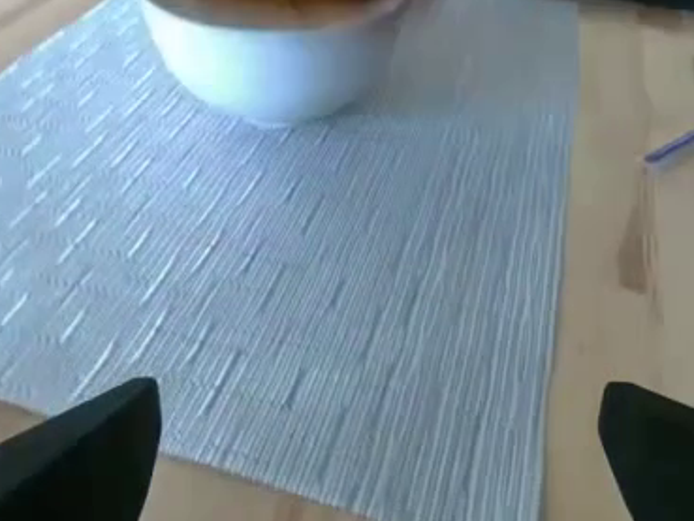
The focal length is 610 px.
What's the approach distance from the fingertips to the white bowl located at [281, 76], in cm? 24.1 cm.
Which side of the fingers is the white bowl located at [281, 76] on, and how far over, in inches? Left by 1.6 in.
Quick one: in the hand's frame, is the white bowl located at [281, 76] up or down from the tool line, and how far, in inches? Up by 2.4 in.
